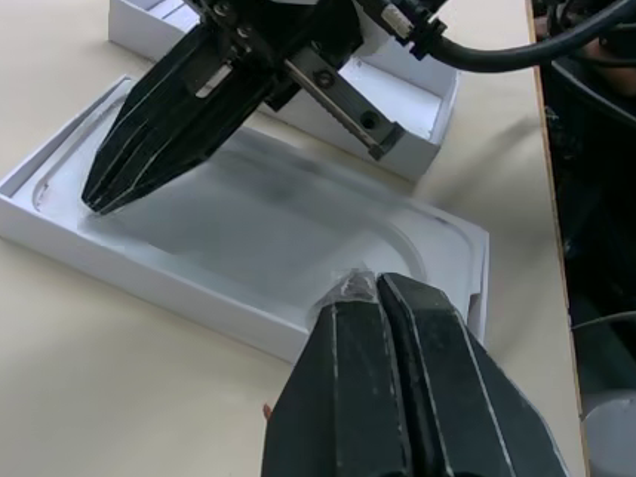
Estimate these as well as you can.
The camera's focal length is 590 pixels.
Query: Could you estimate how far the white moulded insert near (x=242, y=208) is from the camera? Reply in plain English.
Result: Somewhere near 24.4 cm.
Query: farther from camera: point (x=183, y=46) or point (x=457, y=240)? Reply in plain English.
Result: Point (x=457, y=240) is the more distant one.
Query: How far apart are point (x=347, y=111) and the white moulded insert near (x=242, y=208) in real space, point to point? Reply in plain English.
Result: Roughly 7.4 cm in a straight line.
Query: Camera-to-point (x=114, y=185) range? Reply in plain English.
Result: 20.3 cm, roughly.
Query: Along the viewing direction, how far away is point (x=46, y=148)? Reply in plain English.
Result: Depth: 21.6 cm.
